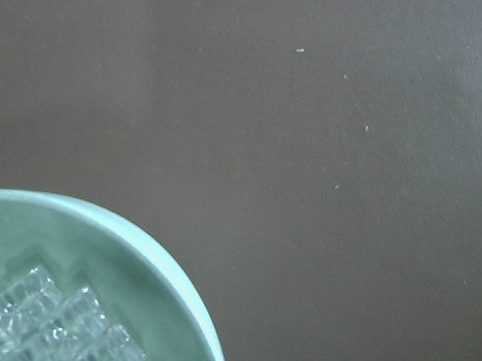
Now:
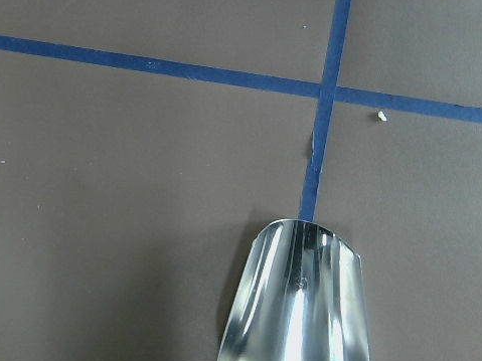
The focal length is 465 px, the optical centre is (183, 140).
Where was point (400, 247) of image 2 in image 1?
out of view
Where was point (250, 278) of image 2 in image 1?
out of view
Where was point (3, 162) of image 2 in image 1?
[298, 52]
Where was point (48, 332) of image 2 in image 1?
[384, 354]
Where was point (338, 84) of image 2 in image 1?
out of view
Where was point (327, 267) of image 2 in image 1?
out of view
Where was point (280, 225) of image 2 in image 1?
out of view
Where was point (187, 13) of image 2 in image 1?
out of view
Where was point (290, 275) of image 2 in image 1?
out of view
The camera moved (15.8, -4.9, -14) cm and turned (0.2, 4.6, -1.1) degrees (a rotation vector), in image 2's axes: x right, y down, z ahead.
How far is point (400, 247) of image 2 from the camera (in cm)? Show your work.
Same point in image 1: out of view, so can't triangulate
Depth ≈ 31.5 cm
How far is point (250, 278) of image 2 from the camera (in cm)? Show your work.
Same point in image 1: out of view, so can't triangulate
Depth ≈ 30.7 cm
